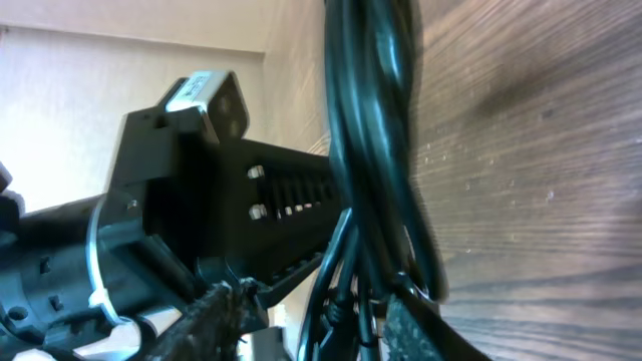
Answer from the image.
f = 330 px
Q1. Give an estimate of the distance between point [300, 244] and point [250, 155]. [millimeters] Roughly is fine. Digits only.
A1. 44

Q2. Tell me how far it is between point [302, 107] and point [370, 223]. [millimeters] Roughly is fine. Digits only.
A2. 514

Q3. How much distance separates the camera from point [517, 184] (millimeters)? Roughly is fine. Digits only.
A3. 177

Q4. Depth to point [250, 155], please. [millimeters] Roughly is fine. Digits only.
A4. 140

